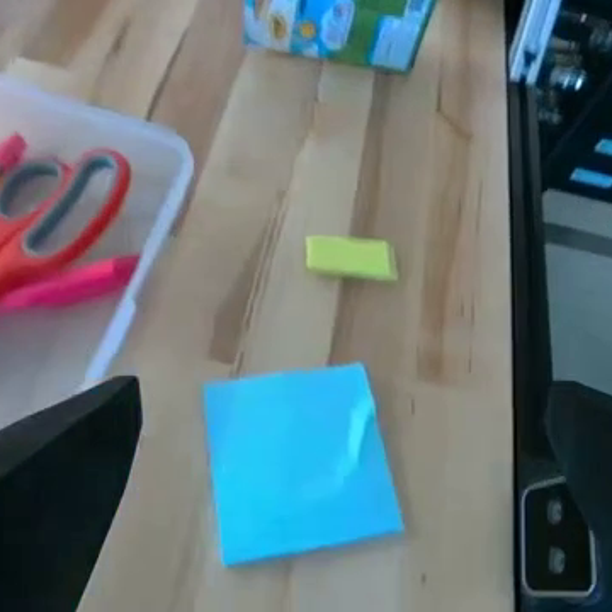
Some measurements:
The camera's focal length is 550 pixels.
[request] If this photo were mirrored horizontally, which would appear on the right, the red-handled scissors seen at 14,215 or the notepad seen at 301,463?
a) the notepad b) the red-handled scissors
[reply] b) the red-handled scissors
[request] After swapping the notepad seen at 301,463 with the red-handled scissors seen at 14,215, is the notepad seen at 301,463 on the right or left side of the red-handled scissors seen at 14,215, as seen by the camera?
a) left b) right
[reply] a) left
